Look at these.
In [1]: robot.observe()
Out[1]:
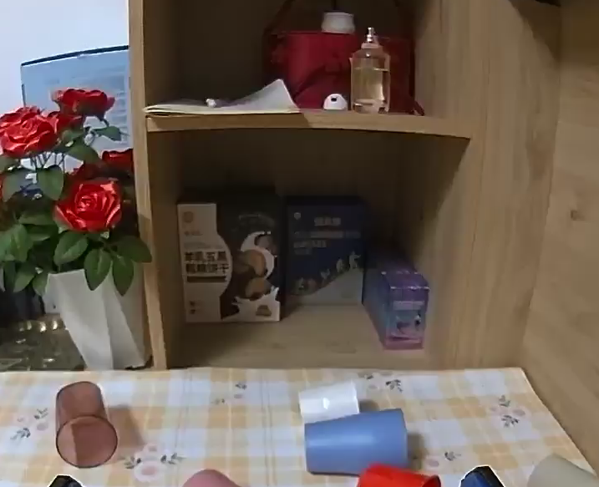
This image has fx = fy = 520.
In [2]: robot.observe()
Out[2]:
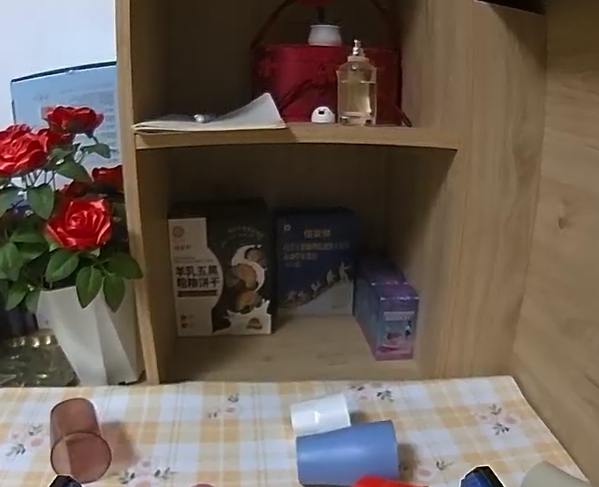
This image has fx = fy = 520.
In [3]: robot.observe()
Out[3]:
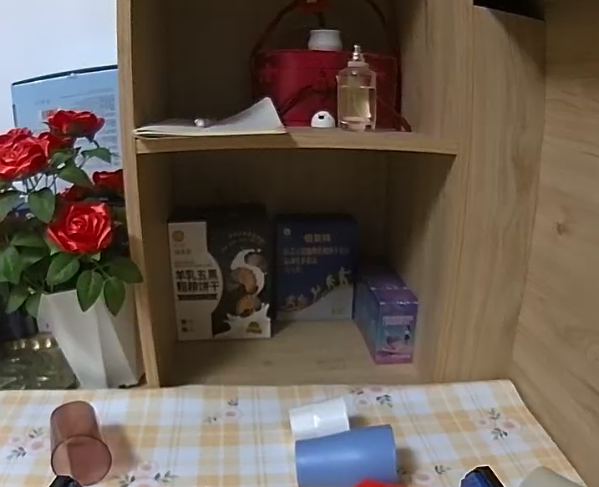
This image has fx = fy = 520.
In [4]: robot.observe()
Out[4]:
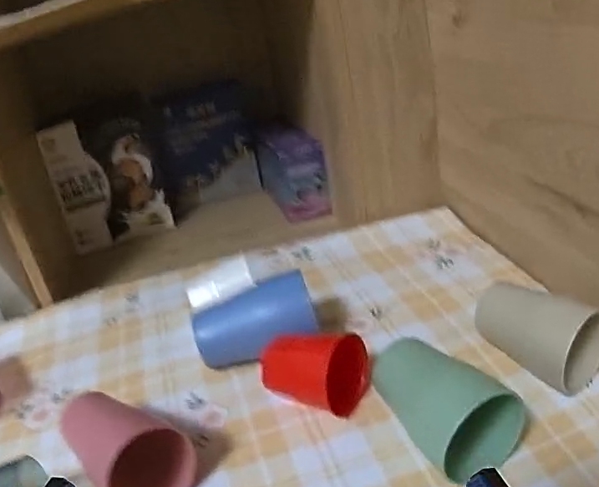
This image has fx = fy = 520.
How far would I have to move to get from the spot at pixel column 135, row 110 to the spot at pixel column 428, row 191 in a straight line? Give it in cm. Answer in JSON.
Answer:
{"answer_cm": 45.3}
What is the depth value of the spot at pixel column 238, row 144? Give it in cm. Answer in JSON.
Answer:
{"answer_cm": 89.3}
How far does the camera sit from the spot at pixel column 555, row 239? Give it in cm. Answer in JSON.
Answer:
{"answer_cm": 47.7}
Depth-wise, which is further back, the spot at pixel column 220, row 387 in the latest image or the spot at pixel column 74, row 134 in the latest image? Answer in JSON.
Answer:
{"answer": "spot at pixel column 74, row 134 in the latest image"}
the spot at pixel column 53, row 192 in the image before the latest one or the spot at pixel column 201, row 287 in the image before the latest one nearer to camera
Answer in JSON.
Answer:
{"answer": "spot at pixel column 53, row 192 in the image before the latest one"}
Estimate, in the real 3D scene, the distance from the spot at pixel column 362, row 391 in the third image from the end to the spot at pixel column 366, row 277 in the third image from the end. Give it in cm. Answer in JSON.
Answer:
{"answer_cm": 26.0}
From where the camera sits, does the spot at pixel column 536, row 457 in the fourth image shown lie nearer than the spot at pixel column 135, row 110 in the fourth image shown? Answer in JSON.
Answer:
{"answer": true}
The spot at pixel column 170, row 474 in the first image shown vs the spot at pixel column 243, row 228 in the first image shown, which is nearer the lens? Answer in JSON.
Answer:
{"answer": "spot at pixel column 170, row 474 in the first image shown"}
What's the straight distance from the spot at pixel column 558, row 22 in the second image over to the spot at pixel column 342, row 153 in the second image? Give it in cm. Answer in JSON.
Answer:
{"answer_cm": 50.3}
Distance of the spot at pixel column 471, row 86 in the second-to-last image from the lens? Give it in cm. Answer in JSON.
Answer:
{"answer_cm": 63.8}
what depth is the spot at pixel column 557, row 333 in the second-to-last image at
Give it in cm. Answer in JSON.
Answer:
{"answer_cm": 62.3}
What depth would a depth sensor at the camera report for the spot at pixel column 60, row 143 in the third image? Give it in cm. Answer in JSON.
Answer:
{"answer_cm": 62.0}
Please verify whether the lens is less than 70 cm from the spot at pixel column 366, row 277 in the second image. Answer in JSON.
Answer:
{"answer": false}
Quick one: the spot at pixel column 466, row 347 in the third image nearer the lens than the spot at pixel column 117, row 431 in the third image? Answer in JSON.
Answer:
{"answer": false}
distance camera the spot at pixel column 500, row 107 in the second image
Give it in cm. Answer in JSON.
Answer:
{"answer_cm": 64.5}
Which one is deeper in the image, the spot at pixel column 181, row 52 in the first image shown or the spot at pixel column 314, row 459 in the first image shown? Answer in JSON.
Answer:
{"answer": "spot at pixel column 181, row 52 in the first image shown"}
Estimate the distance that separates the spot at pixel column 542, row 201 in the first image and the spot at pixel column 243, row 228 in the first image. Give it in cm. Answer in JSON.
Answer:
{"answer_cm": 48.0}
